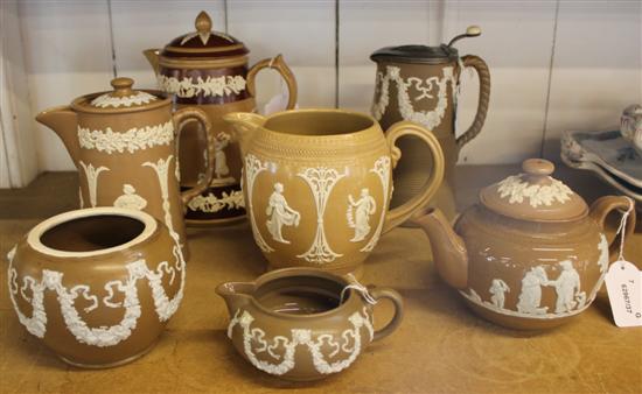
[request] What's the depth to the dark brown lidded jug near <216, 96>? Answer in a sentence.
[reply] The dark brown lidded jug near <216, 96> sits 0.994 metres from the camera.
[request] If you measured from the camera, would pixel <406, 84> or pixel <620, 69> be closer? Answer in a sentence.
[reply] Checking pixel <406, 84> against pixel <620, 69>, the one with less depth is pixel <406, 84>.
[request] Find the distance between pixel <207, 104> and the camera. Answer in a sentence.
[reply] In this image, the depth of pixel <207, 104> is roughly 0.995 metres.
[request] 0.5 metres: is pixel <23, 89> farther than that from the camera?
[reply] Yes
